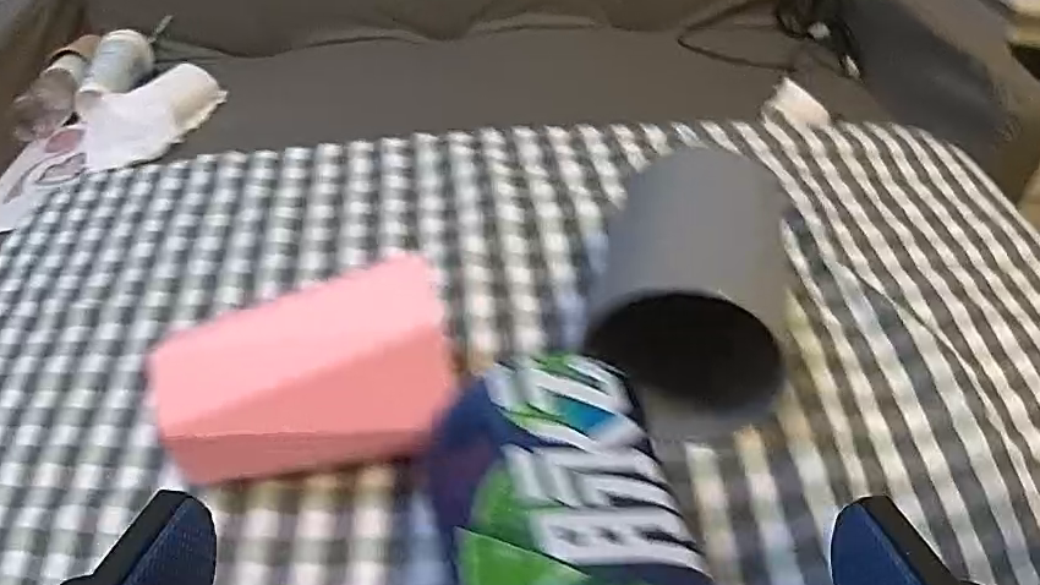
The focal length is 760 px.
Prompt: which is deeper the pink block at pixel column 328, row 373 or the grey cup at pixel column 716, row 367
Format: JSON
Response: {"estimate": "grey cup"}

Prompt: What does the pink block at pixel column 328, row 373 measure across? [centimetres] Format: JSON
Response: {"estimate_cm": 5.5}

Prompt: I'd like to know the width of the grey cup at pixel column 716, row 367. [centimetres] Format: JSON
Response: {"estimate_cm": 6.3}

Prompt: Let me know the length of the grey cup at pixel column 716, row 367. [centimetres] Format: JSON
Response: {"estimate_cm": 11.0}

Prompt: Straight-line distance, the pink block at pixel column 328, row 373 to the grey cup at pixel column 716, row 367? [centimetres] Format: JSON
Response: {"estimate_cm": 14.0}

